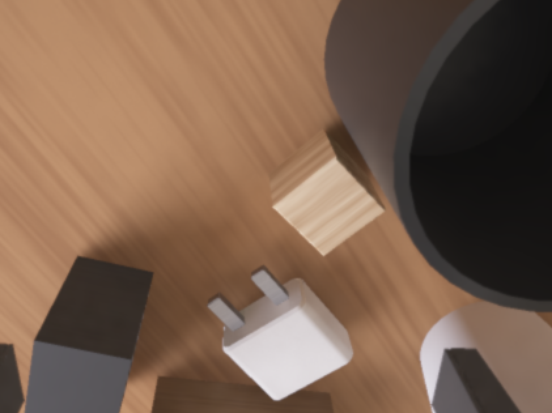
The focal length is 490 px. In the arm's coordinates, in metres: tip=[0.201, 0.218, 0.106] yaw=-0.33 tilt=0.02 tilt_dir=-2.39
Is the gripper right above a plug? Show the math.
Plug: pixel (283, 335)
Where the gripper would land: (233, 184)
Gap right in the image ≈ 0.020 m
Gap up in the image ≈ -0.056 m
Image right, in the arm's axes = (cos(yaw), sin(yaw)) = (cos(-0.33), sin(-0.33)) = (0.946, -0.324)
Image up, in the arm's axes = (-sin(yaw), cos(yaw)) = (0.324, 0.946)
Move = gap right * image right + gap up * image up = 0.020 * (0.946, -0.324) + (-0.056) * (0.324, 0.946) = (0.001, -0.059) m
New position = tip + move = (0.201, 0.218) + (0.001, -0.059) = (0.202, 0.159) m
Distance to move = sqrt(0.001^2 + (-0.059)^2) = 0.059 m
Lined up (within 0.02 m)? 0.059 >= 0.02, so no
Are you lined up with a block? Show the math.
Block: pixel (323, 192)
Where the gripper would land: (233, 184)
Gap right in the image ≈ 0.029 m
Gap up in the image ≈ 0.010 m
Image right, in the arm's axes = (cos(yaw), sin(yaw)) = (cos(-0.33), sin(-0.33)) = (0.946, -0.324)
Image up, in the arm's axes = (-sin(yaw), cos(yaw)) = (0.324, 0.946)
Move = gap right * image right + gap up * image up = 0.029 * (0.946, -0.324) + 0.010 * (0.324, 0.946) = (0.031, 0.000) m
New position = tip + move = (0.201, 0.218) + (0.031, 0.000) = (0.232, 0.218) m
Distance to move = sqrt(0.031^2 + 0.000^2) = 0.031 m
Lined up (within 0.02 m)? 0.031 >= 0.02, so no
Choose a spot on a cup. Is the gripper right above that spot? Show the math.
Cup: pixel (546, 388)
Where the gripper would land: (233, 184)
Gap right in the image ≈ 0.103 m
Gap up in the image ≈ -0.048 m
Image right, in the arm's axes = (cos(yaw), sin(yaw)) = (cos(-0.33), sin(-0.33)) = (0.946, -0.324)
Image up, in the arm's axes = (-sin(yaw), cos(yaw)) = (0.324, 0.946)
Move = gap right * image right + gap up * image up = 0.103 * (0.946, -0.324) + (-0.048) * (0.324, 0.946) = (0.082, -0.079) m
New position = tip + move = (0.201, 0.218) + (0.082, -0.079) = (0.283, 0.139) m
Distance to move = sqrt(0.082^2 + (-0.079)^2) = 0.114 m
Lined up (within 0.02 m)? 0.114 >= 0.02, so no
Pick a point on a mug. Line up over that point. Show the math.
Mug: pixel (513, 99)
Where the gripper would land: (233, 184)
Gap right in the image ≈ 0.096 m
Gap up in the image ≈ 0.035 m
Image right, in the arm's axes = (cos(yaw), sin(yaw)) = (cos(-0.33), sin(-0.33)) = (0.946, -0.324)
Image up, in the arm's axes = (-sin(yaw), cos(yaw)) = (0.324, 0.946)
Move = gap right * image right + gap up * image up = 0.096 * (0.946, -0.324) + 0.035 * (0.324, 0.946) = (0.102, 0.002) m
New position = tip + move = (0.201, 0.218) + (0.102, 0.002) = (0.303, 0.220) m
Distance to move = sqrt(0.102^2 + 0.002^2) = 0.102 m
Lined up to begin with (within 0.02 m)? 0.102 >= 0.02, so no
